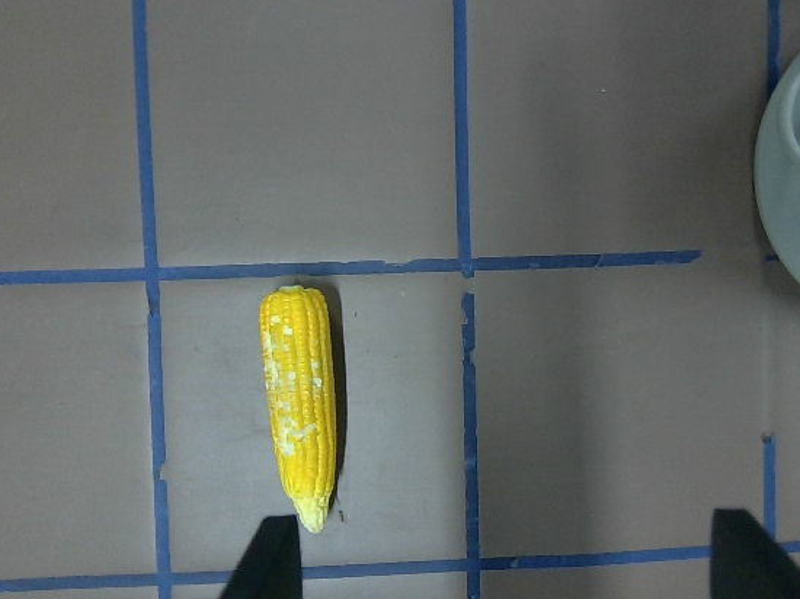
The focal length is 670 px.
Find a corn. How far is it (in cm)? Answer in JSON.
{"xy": [293, 313], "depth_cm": 47.9}
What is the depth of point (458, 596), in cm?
53.8
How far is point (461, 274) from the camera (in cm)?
52.5
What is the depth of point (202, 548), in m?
0.526
